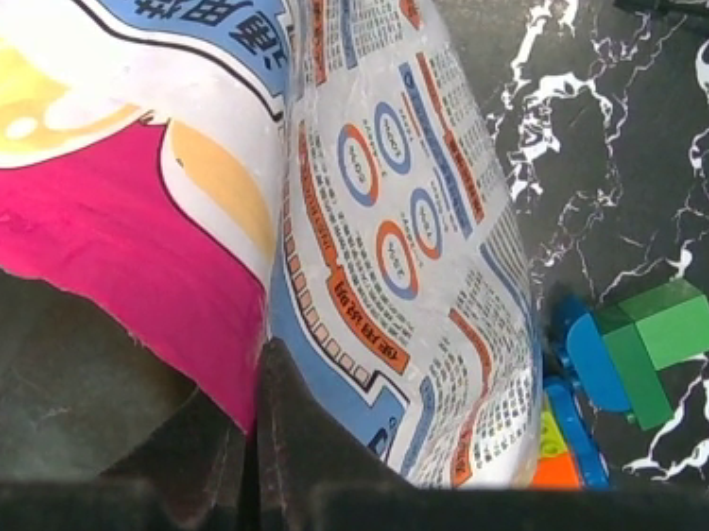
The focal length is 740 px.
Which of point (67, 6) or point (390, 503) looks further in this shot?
point (67, 6)

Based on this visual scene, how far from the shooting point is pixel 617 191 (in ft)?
1.44

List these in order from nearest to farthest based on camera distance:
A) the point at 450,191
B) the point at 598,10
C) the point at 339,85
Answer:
the point at 339,85
the point at 450,191
the point at 598,10

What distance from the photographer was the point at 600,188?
0.44 meters

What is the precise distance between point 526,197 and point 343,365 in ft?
0.97

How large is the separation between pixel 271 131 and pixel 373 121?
0.07 metres

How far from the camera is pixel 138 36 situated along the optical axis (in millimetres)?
132

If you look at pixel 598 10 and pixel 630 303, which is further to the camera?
pixel 630 303

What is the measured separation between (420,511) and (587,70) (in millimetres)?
422

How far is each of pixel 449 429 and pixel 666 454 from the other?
325mm

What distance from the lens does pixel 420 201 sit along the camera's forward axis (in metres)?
0.22

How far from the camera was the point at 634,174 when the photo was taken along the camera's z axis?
43.6 centimetres

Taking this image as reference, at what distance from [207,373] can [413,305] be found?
0.10 meters

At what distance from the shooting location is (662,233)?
17.52 inches

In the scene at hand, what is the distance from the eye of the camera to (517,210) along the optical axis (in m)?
0.44

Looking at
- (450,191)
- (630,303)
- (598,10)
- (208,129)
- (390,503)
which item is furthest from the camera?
(630,303)

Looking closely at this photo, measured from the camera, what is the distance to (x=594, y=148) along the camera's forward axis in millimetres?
431

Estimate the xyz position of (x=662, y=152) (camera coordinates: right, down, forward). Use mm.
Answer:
(169, -63, 432)

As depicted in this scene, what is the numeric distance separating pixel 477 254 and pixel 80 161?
15.2 centimetres

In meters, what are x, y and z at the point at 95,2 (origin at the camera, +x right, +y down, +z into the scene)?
(-0.049, -0.050, 0.134)

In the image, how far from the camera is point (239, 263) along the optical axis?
120 millimetres

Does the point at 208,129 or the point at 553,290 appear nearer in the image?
the point at 208,129

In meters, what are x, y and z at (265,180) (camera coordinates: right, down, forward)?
(-0.016, -0.015, 0.130)
